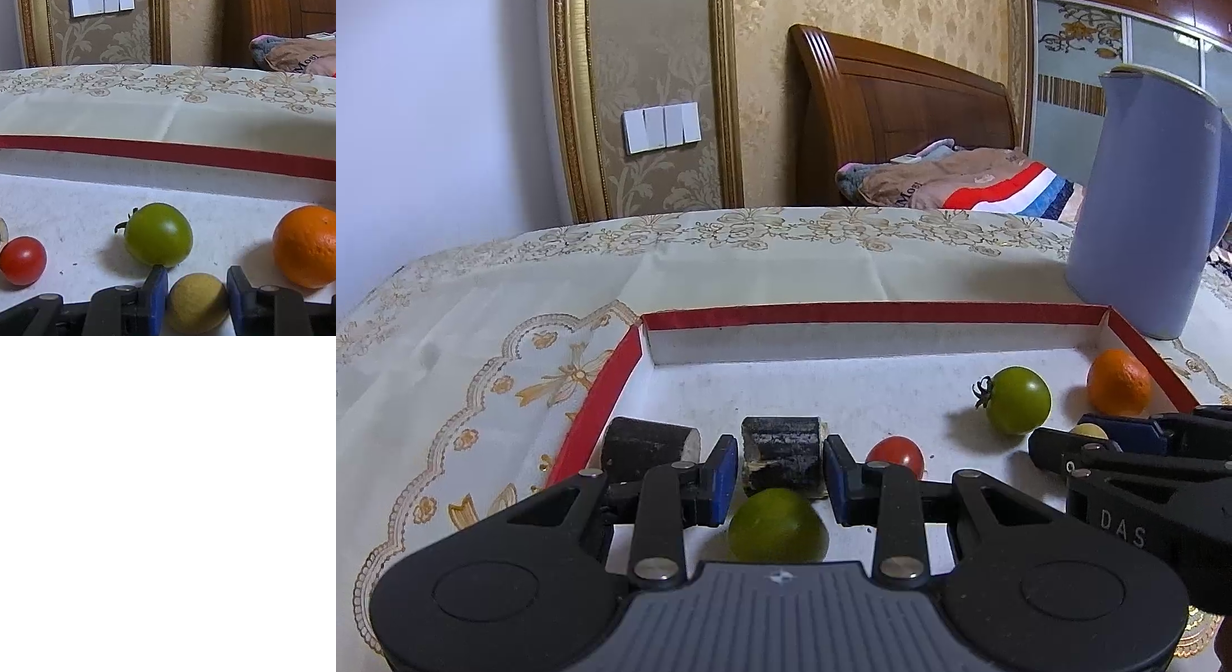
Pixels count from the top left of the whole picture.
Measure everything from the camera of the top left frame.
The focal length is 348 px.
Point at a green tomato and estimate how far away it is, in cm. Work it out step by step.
Pixel: (158, 233)
Opposite edges: (133, 210), (182, 261)
Size in pixels = √((182 - 133)² + (261 - 210)²) = 71 px
True size ≈ 3.7 cm
Distance = focal length · true size / size in pixels = 348 · 3.7 / 71 = 18.1 cm
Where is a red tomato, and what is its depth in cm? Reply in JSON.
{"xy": [22, 260], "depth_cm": 16.3}
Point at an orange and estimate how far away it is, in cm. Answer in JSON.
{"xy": [313, 245], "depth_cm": 15.8}
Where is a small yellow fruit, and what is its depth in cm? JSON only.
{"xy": [197, 303], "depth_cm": 12.5}
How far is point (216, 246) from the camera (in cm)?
19.8
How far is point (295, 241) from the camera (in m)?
0.162
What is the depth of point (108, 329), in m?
0.073
